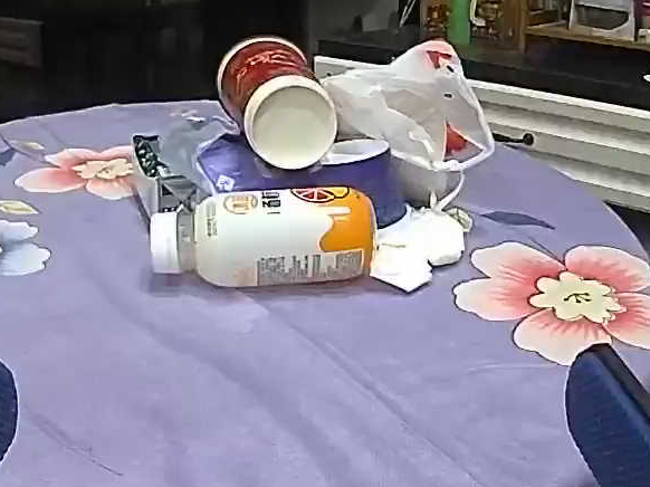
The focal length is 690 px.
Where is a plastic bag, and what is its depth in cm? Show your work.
Location: (416, 103)
Edge pixels: (389, 62), (441, 199)
Apparent size = √((441 - 389)² + (199 - 62)²) = 147 px
Physical size ≈ 11.2 cm
Distance from the camera = focal length × physical size / apparent size = 690 × 11.2 / 147 = 52.6 cm
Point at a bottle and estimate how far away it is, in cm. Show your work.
Location: (311, 235)
Edge pixels: (151, 246), (374, 231)
Apparent size = √((374 - 151)² + (246 - 231)²) = 224 px
Physical size ≈ 14.0 cm
Distance from the camera = focal length × physical size / apparent size = 690 × 14.0 / 224 = 43.1 cm
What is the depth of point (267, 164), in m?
0.492
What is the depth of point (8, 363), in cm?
34.7
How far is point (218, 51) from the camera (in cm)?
193.6
